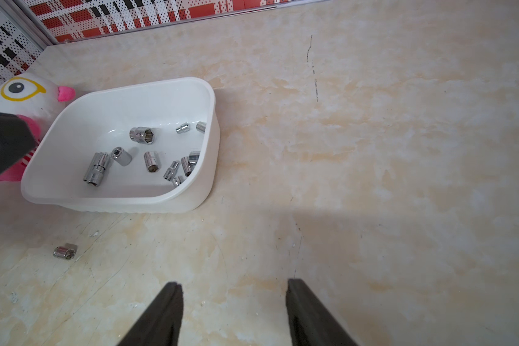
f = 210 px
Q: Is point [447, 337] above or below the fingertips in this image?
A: below
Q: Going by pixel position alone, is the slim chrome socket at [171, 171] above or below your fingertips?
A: above
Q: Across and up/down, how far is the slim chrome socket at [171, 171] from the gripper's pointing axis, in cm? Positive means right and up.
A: -8.6, -3.2
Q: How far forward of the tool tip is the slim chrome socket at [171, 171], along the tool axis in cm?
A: 20.0
